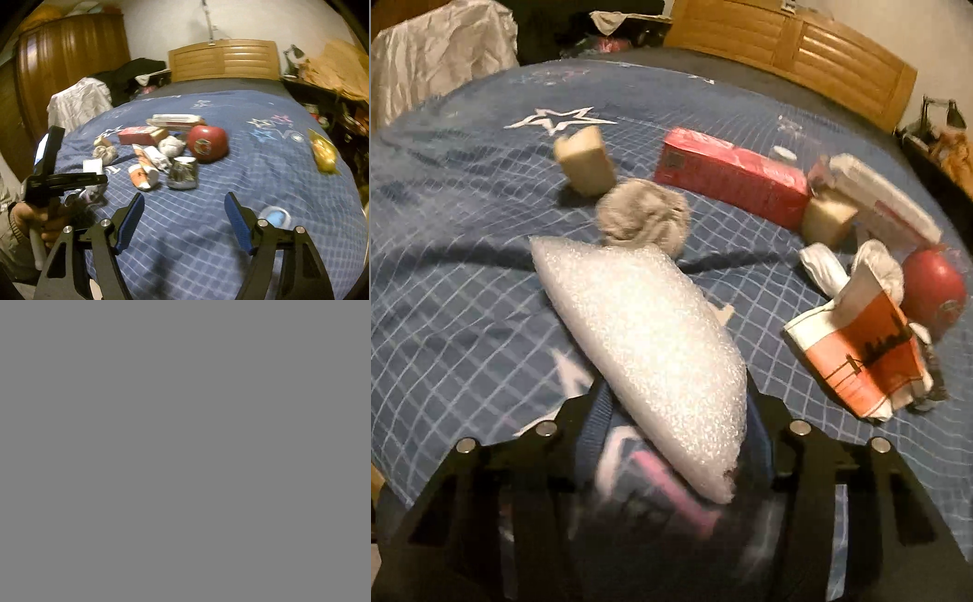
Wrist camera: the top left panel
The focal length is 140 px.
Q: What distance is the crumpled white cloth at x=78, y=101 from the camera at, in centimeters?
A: Maybe 105.9 centimeters.
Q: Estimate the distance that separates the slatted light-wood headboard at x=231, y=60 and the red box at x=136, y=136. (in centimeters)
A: It comes to 171.5 centimeters.
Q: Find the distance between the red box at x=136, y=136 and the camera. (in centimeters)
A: The red box at x=136, y=136 sits about 36.1 centimeters away.
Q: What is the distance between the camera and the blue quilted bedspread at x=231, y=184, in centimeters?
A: About 19.9 centimeters.
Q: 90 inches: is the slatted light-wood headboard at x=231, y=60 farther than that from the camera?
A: no
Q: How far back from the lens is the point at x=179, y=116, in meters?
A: Somewhere near 0.290 meters.
